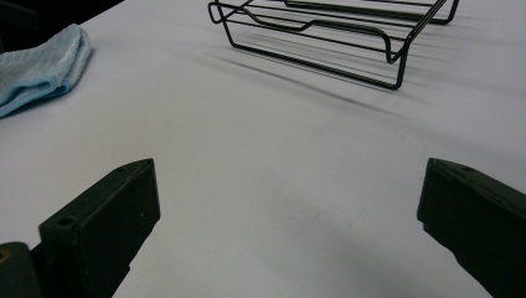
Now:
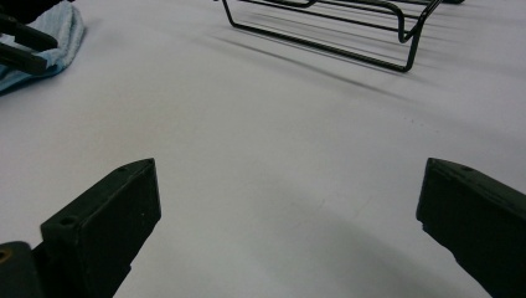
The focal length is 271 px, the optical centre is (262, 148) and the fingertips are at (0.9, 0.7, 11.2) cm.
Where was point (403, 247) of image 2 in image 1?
[395, 257]
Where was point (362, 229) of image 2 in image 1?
[356, 239]
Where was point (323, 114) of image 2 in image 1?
[318, 130]
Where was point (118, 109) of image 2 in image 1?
[123, 127]
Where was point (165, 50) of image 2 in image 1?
[169, 69]
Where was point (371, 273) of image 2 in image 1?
[364, 282]
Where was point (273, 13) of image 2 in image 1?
[271, 34]
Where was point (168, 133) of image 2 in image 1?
[170, 149]
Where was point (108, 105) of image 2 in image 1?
[114, 123]
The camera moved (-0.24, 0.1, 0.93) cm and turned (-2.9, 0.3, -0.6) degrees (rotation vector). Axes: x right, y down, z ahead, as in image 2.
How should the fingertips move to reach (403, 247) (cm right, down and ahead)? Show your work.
In image 1: (395, 257)
Lens distortion: small, but the point shifts too little to triangulate reliably
Depth ≈ 12.9 cm
Right of the camera = (x - centre x) × depth / focal length = (403 - 262) × 12.9 / 271 = 6.7 cm
Down from the camera = (y - centre y) × depth / focal length = (247 - 148) × 12.9 / 271 = 4.7 cm
From the fingertips = (right, down, depth) - fingertips = (6.7, 4.7, 12.9) - (0.9, 0.7, 11.2) = (5.8, 4.0, 1.7) cm
Between the fingers? no
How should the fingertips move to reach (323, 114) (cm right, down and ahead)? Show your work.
In image 1: (318, 130)
Lens distortion: small
Corrected for the turn = (318, 130) rotated by (2.9, -0.3, 0.6) degrees = (317, 117)
Parallax in x = 317 - 323 = -6 px, too small to triangulate
Depth ≈ 19.3 cm
Right of the camera = (x - centre x) × depth / focal length = (323 - 262) × 19.3 / 271 = 4.3 cm
Down from the camera = (y - centre y) × depth / focal length = (114 - 148) × 19.3 / 271 = -2.4 cm
From the fingertips = (right, down, depth) - fingertips = (4.3, -2.4, 19.3) - (0.9, 0.7, 11.2) = (3.4, -3.1, 8.1) cm
Between the fingers? no
